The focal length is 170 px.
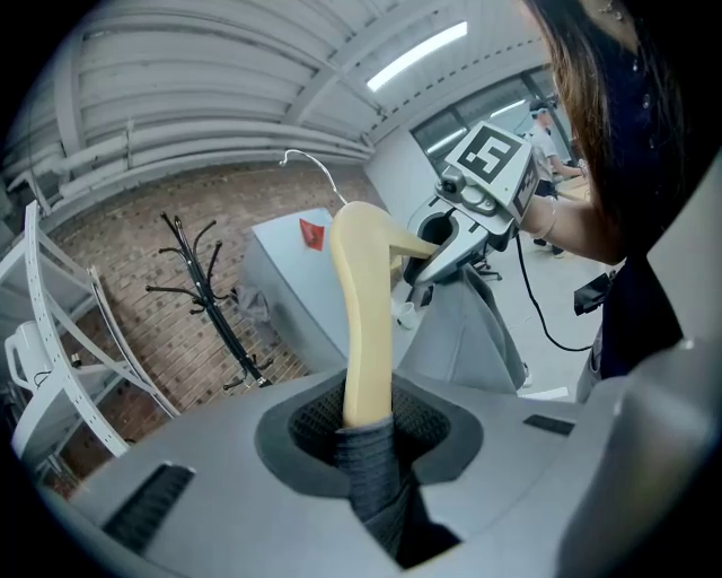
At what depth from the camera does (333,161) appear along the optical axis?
233.8 centimetres

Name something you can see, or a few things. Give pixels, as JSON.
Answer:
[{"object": "thin wire hook", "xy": [325, 169]}]

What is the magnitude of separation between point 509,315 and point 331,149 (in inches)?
113.82

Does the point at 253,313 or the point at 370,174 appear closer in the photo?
the point at 253,313

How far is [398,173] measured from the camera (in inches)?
110.62

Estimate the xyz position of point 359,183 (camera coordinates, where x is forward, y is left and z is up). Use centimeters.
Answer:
(276.9, 6.4, 185.2)

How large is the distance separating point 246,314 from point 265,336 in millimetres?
133

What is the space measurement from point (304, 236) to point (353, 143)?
7.556 feet

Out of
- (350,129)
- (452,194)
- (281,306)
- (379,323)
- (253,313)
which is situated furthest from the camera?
(350,129)

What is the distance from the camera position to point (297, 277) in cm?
72.2

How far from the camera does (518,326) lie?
1191 millimetres

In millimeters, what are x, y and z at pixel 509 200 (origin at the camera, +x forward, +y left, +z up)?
(119, -137, 81)

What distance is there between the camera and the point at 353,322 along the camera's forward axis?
0.097 m

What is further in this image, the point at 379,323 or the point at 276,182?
the point at 276,182

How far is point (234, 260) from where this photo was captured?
1054mm

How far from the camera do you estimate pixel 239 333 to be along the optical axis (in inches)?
37.94

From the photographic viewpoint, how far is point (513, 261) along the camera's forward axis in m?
1.843

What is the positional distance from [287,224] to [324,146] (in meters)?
1.862
